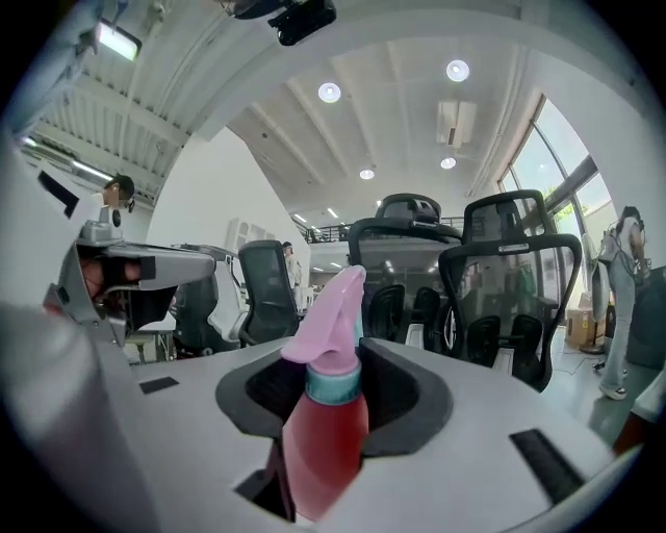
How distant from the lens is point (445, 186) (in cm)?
410.9

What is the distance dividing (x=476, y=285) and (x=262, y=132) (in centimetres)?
615.0

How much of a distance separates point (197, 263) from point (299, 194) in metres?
6.95

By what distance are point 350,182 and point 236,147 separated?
13.042 ft

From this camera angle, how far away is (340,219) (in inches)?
240.77

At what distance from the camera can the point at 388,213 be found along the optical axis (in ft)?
1.99

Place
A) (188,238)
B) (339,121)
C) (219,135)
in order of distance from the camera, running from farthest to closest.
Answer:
(339,121) > (219,135) > (188,238)

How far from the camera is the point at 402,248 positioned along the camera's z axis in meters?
0.56

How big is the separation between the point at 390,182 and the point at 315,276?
14.775 ft

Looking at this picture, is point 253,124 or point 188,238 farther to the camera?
point 253,124

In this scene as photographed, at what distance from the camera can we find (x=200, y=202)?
205.2cm

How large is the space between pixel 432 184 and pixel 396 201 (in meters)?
5.24

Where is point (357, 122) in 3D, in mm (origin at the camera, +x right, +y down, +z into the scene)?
(695, -4000, 3585)

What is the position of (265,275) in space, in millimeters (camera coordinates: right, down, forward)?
(-351, 68, 783)

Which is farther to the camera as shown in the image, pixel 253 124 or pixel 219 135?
pixel 253 124

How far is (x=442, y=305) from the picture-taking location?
1.874 ft

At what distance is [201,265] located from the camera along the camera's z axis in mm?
126

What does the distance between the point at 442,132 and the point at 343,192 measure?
378.4 cm

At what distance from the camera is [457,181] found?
3905 millimetres

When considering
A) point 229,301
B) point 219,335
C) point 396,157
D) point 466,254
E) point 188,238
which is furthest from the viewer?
point 396,157

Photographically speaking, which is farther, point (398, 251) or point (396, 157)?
point (396, 157)

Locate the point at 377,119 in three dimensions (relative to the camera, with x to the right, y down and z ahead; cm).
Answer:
(117.5, -381.7, 324.7)

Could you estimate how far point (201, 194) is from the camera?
2.05 meters
